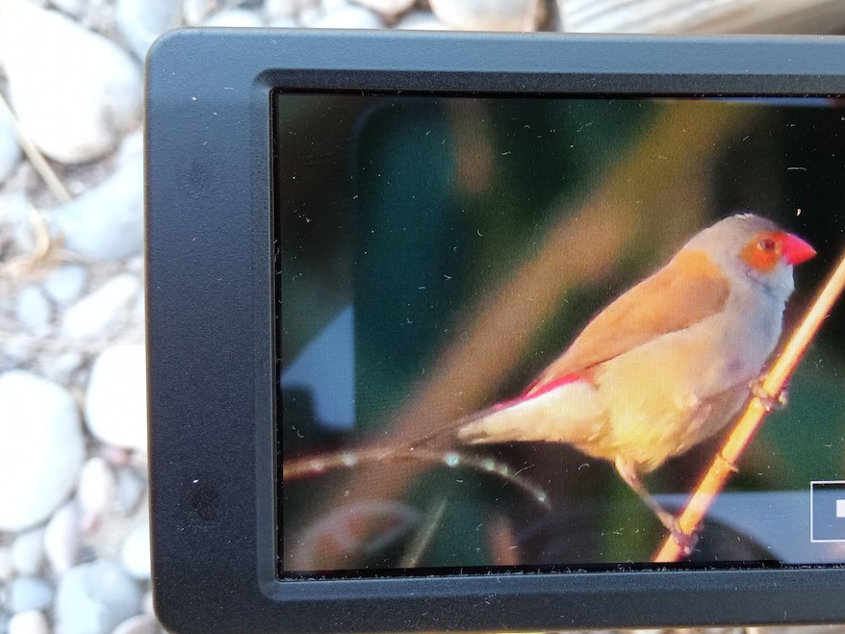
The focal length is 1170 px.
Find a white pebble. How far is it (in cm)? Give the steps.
Position in the image: (118, 397)
Endpoints: (118, 345), (119, 446)
Apparent size = √((119 − 118)² + (446 − 345)²) = 101 px
Real size ≈ 1.2 cm
Depth = focal length × real size / apparent size = 1170 × 1.2 / 101 = 13.9 cm
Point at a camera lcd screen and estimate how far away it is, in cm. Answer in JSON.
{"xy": [582, 331], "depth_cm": 11.4}
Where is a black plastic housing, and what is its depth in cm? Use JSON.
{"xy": [239, 331], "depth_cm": 11.1}
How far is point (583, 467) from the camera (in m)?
0.115
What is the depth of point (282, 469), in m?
0.113
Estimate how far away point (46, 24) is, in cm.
14.0
